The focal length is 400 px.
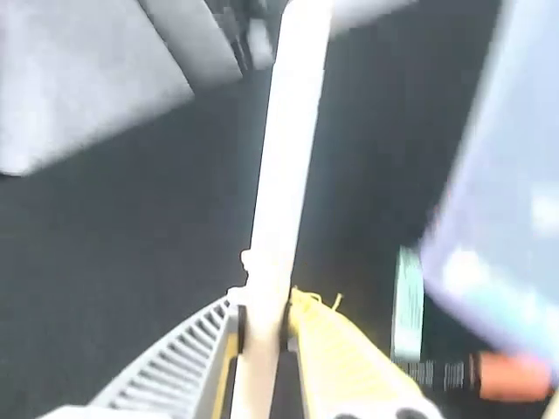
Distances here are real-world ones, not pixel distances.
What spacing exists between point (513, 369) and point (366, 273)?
0.104 m

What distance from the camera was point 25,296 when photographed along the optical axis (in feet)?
0.959

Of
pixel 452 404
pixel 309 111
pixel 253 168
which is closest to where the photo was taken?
pixel 309 111

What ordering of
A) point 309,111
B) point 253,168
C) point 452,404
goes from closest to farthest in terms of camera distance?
point 309,111, point 452,404, point 253,168

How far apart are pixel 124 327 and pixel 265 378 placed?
0.611ft

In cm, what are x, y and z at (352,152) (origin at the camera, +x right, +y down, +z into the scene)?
(6.9, -4.5, 33.3)

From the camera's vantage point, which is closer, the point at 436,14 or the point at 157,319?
the point at 157,319

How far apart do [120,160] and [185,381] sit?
0.298 m

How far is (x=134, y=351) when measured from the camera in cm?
26.7

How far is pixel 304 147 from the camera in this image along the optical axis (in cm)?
10.6

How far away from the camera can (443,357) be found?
25.0 cm

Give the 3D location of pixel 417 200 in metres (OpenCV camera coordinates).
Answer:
(0.113, -0.004, 0.306)

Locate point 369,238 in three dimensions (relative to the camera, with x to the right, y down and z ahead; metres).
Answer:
(0.073, 0.025, 0.294)

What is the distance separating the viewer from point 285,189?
4.27 inches

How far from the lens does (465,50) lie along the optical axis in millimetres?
378

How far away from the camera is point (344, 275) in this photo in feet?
0.925

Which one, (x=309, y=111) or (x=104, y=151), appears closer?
(x=309, y=111)

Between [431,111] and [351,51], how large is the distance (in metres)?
0.103

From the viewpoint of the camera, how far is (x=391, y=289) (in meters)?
0.274

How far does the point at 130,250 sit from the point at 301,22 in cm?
24.7

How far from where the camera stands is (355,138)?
1.116 ft

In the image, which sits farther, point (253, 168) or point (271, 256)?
point (253, 168)
